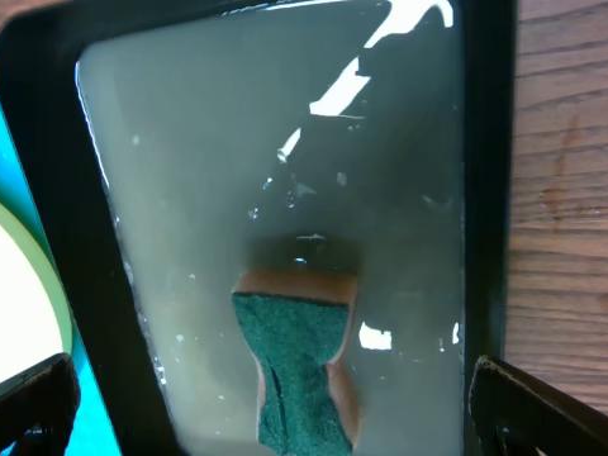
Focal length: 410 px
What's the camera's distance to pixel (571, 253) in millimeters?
178
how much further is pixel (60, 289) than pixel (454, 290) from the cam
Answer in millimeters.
45
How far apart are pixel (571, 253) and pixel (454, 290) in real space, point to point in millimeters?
48
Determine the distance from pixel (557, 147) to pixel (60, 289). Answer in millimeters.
262
